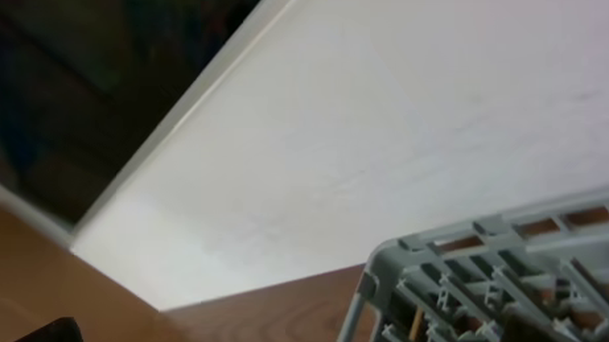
The straight-line distance between the surface at (103, 156) and the surface at (317, 268) is 102.5 centimetres.
Of the surface at (505, 296) and the surface at (4, 132), the one sitting further away is the surface at (4, 132).
In the comparison between the surface at (526, 101) and the surface at (242, 276), the closer to the camera is the surface at (526, 101).
Measured from the camera, the closer of the surface at (103, 156) and the surface at (317, 268) is the surface at (317, 268).
